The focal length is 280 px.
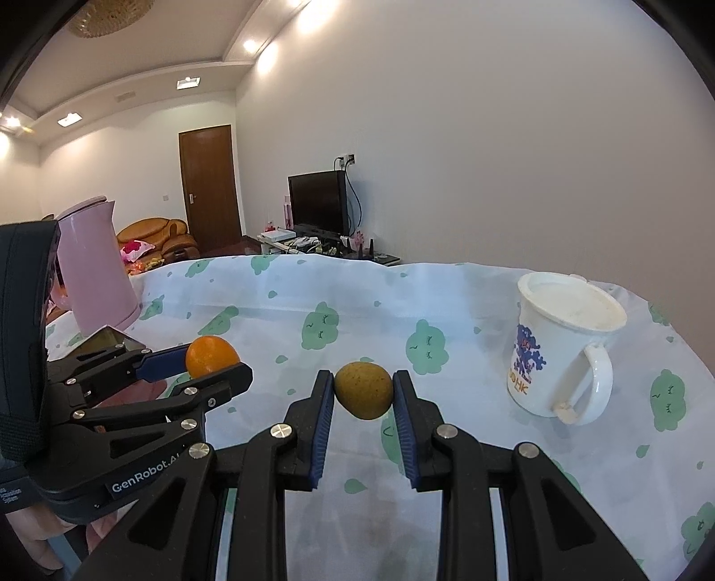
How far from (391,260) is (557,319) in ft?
4.777

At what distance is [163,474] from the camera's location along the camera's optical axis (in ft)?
0.165

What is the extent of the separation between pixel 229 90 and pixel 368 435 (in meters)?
5.053

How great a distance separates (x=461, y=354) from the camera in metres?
0.263

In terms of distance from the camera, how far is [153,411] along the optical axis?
0.087 metres

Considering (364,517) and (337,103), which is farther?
(337,103)

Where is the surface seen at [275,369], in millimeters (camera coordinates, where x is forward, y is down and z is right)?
(257, 61, -85)

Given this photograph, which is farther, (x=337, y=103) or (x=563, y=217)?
(x=337, y=103)

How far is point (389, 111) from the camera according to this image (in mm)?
1255

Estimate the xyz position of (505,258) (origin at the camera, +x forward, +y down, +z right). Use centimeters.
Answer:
(108.1, -21.6, 63.4)

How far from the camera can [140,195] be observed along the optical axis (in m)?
2.820

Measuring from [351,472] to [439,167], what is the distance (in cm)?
134.5

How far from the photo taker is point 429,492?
0.140m

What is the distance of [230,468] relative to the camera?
63 mm

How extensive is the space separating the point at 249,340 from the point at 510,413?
282mm

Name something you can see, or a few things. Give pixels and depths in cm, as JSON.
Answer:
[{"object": "white mug", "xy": [564, 349], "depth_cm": 14.7}, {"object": "small brown-green fruit", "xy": [363, 390], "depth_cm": 10.9}]

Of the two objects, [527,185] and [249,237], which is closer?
[527,185]

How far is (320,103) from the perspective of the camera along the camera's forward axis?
5.474ft
